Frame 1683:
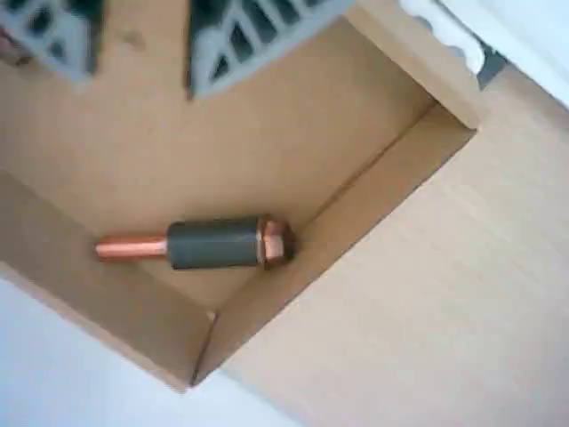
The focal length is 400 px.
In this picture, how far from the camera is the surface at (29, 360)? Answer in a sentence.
From the lens, the surface at (29, 360) is about 0.263 meters away.
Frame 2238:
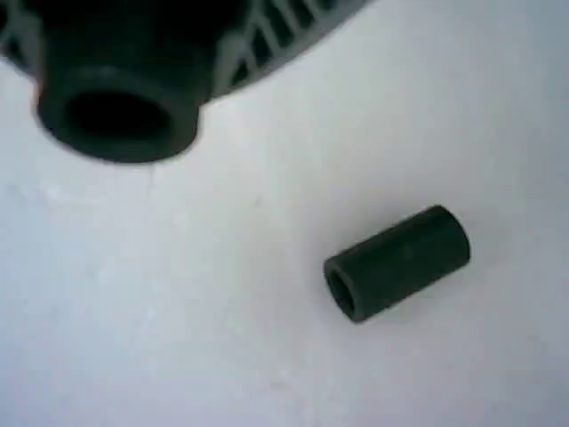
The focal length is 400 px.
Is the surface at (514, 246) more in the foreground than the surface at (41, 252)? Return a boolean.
true
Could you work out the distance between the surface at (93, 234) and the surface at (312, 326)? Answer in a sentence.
The distance of the surface at (93, 234) from the surface at (312, 326) is about 0.149 meters.
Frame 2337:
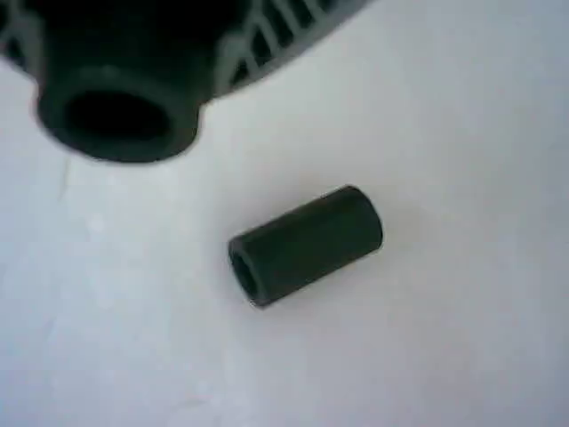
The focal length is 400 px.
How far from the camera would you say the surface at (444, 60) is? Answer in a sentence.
The range from the camera to the surface at (444, 60) is 0.212 meters.
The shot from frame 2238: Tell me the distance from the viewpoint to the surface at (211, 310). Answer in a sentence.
Looking through the camera, the surface at (211, 310) is about 0.251 meters away.
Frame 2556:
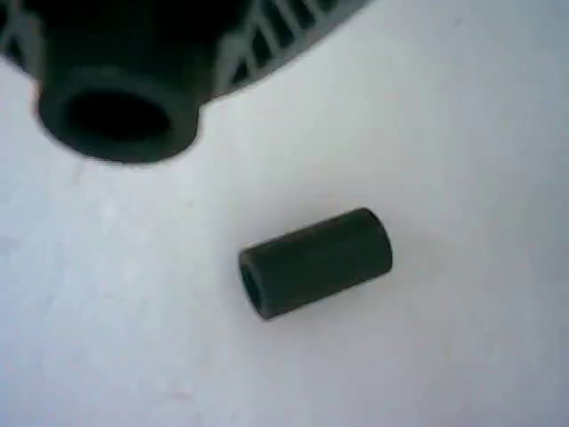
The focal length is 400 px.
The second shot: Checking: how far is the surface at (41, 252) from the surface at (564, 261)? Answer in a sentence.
Going straight from the surface at (41, 252) to the surface at (564, 261) covers 0.314 meters.
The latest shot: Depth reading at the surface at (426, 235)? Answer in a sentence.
Relative to the camera, the surface at (426, 235) sits at a depth of 0.230 meters.
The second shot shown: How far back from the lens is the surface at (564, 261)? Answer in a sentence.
From the lens, the surface at (564, 261) is about 0.223 meters away.
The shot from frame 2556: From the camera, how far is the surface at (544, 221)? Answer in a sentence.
The surface at (544, 221) appears at a camera distance of 0.223 meters.
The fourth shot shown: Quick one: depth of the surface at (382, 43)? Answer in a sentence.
Looking through the camera, the surface at (382, 43) is about 0.227 meters away.
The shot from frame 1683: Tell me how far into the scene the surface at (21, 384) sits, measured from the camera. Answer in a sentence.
The estimated depth of the surface at (21, 384) from the camera is 0.261 meters.
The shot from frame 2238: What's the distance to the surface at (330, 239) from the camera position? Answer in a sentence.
The camera sees the surface at (330, 239) at a depth of 0.238 meters.
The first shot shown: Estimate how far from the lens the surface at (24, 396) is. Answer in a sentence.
The surface at (24, 396) has a depth from the camera of 0.259 meters.
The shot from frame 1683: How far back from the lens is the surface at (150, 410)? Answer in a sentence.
The depth of the surface at (150, 410) is 0.265 meters.
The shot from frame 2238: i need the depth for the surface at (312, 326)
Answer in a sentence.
The surface at (312, 326) appears at a camera distance of 0.243 meters.
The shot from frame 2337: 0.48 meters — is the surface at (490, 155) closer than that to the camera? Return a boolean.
true
